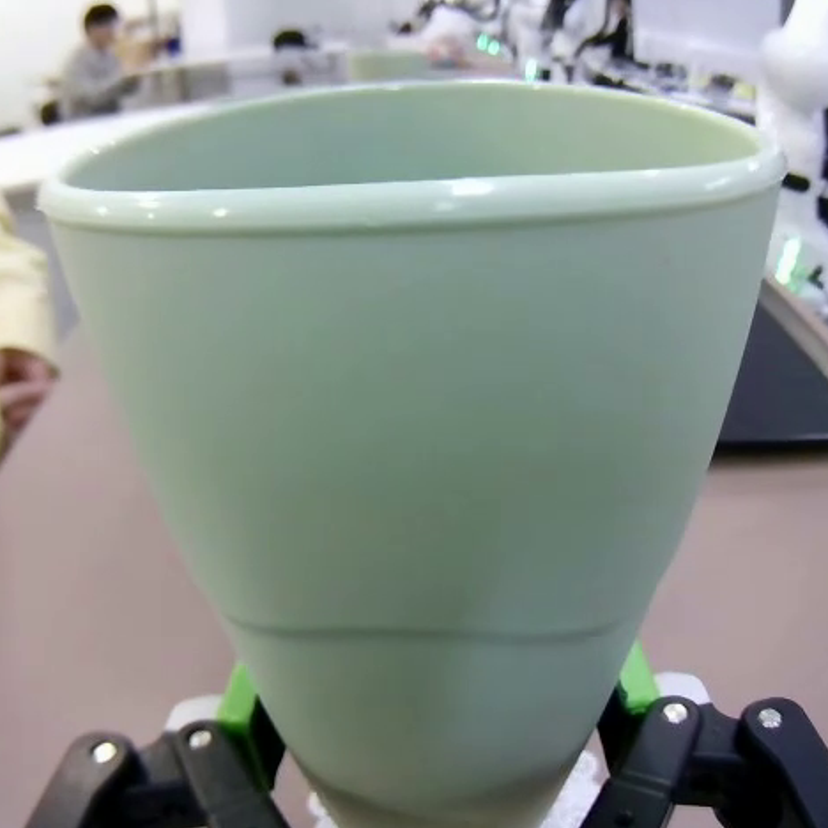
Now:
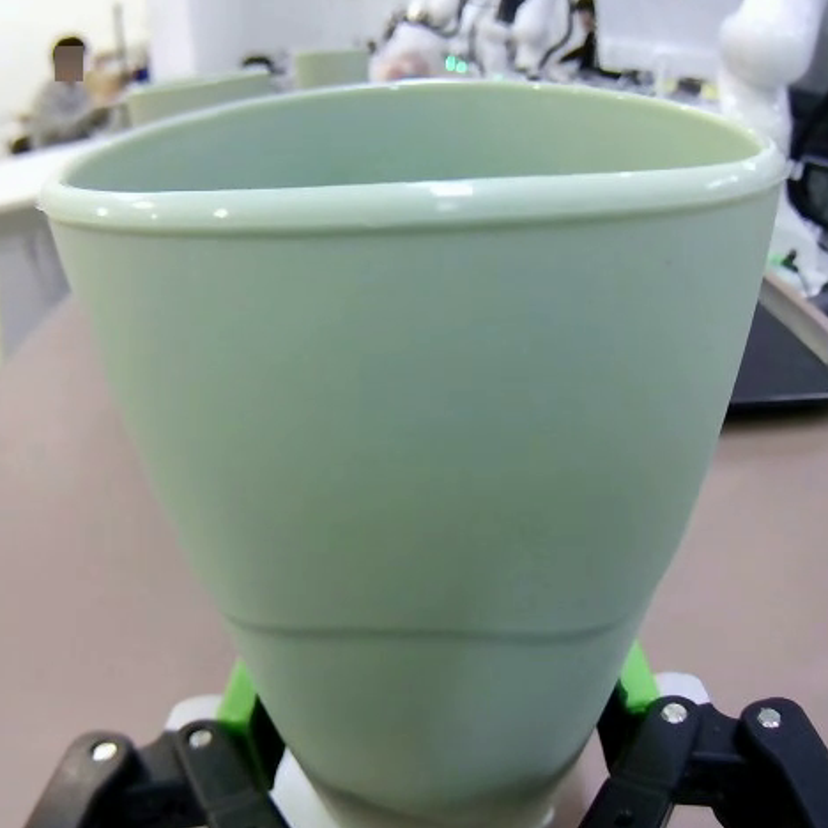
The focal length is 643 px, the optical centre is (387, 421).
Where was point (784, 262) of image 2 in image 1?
[810, 278]
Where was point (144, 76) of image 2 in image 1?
[175, 45]
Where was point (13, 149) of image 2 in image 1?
[41, 115]
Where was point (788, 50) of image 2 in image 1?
[827, 74]
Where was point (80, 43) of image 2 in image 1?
[111, 10]
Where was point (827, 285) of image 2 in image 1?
out of view
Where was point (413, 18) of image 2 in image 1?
[450, 1]
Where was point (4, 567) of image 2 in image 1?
[99, 571]
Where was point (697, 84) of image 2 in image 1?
[730, 81]
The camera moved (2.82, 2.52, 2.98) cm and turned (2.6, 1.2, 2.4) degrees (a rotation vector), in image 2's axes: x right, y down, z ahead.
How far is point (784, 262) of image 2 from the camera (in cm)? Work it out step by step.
Same point in image 1: (810, 278)
Lens distortion: too large to triangulate
Estimated depth ≈ 74.4 cm
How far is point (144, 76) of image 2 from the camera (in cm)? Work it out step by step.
Same point in image 1: (175, 45)
Lens distortion: too large to triangulate
Estimated depth ≈ 314.6 cm
